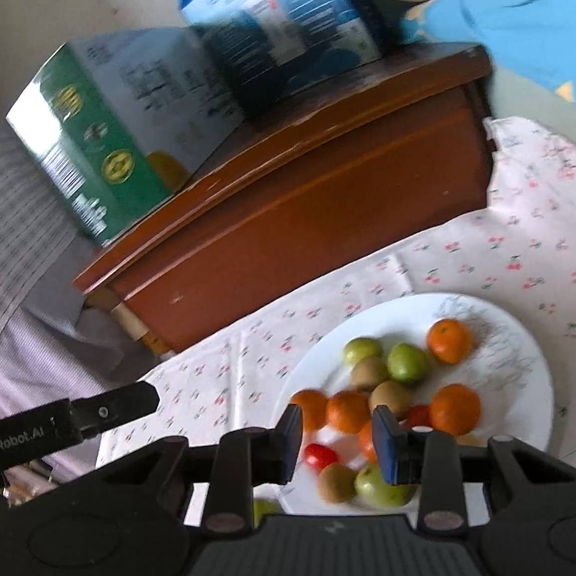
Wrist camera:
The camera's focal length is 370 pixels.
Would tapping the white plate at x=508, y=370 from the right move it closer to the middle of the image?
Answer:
yes
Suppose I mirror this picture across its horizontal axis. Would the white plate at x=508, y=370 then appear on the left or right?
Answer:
right
